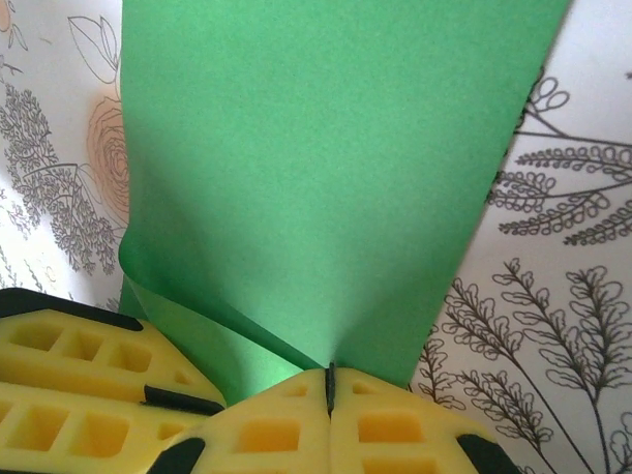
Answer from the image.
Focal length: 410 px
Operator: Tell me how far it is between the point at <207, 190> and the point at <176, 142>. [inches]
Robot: I'd say 0.6 in.
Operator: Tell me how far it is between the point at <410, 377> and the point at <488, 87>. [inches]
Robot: I'd say 2.2 in.
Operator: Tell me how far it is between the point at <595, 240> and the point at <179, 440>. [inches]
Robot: I'd say 2.7 in.
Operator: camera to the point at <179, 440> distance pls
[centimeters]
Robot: It's 6.3 cm away.
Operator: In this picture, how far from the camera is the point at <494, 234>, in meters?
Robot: Around 0.065 m.
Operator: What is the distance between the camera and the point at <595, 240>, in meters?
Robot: That's 0.057 m.
